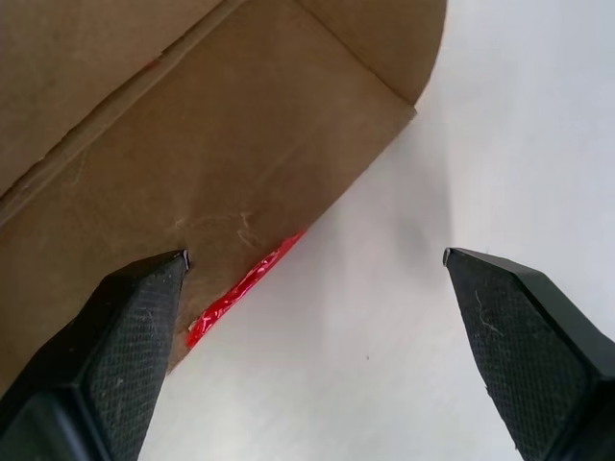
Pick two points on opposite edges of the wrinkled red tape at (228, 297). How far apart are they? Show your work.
Actual span ≈ 4.2 cm
Opposite edges: (186, 340), (290, 237)
Span in the image = √((290 − 186)² + (340 − 237)²) = 146 px
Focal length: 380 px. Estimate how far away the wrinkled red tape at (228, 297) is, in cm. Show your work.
Distance = focal length × actual span ÷ span in the image = 380 × 4.2 ÷ 146 = 10.9 cm
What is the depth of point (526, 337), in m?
0.07
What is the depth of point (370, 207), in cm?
12.2
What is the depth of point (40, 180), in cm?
11.2
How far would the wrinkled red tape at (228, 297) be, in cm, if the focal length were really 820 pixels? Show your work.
Distance = focal length × actual span ÷ span in the image = 820 × 4.2 ÷ 146 = 23.6 cm
